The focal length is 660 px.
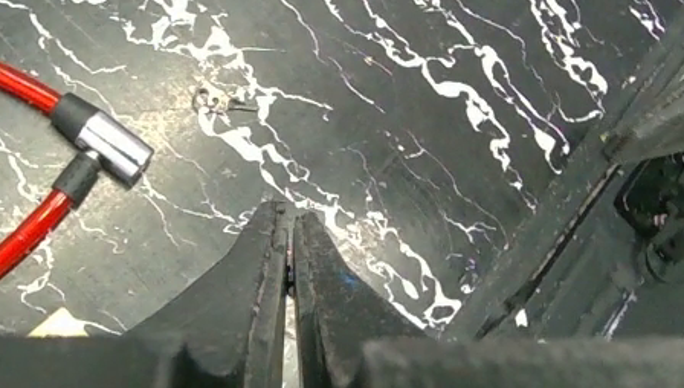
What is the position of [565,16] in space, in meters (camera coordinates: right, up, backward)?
(0.184, 0.147, -0.546)

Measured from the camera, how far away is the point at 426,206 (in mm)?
464

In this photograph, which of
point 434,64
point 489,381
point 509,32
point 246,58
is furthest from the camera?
point 509,32

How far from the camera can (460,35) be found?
0.502m

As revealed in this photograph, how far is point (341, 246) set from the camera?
435 millimetres

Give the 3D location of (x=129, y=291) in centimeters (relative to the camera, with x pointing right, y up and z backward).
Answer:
(-12.3, -5.6, -38.0)

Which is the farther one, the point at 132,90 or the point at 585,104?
the point at 585,104

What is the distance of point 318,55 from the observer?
1.485 ft

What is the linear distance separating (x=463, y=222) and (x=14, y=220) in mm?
291

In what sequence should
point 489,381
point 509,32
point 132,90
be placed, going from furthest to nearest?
point 509,32 → point 132,90 → point 489,381

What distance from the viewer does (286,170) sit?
1.409 feet

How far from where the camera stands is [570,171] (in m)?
0.517

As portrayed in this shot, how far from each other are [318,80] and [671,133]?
1.009 ft

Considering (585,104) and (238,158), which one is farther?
(585,104)

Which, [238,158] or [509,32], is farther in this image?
[509,32]

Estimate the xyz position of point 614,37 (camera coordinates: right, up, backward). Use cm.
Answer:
(22.9, 13.3, -56.2)

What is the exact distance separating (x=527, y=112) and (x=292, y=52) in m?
0.191

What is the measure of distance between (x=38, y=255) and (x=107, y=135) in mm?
78

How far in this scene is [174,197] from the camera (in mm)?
399

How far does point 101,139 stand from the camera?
36.7 centimetres

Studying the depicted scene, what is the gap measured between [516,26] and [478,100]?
7.7 centimetres

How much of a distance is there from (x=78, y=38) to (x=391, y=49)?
0.216 metres

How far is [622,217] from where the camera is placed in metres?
0.529
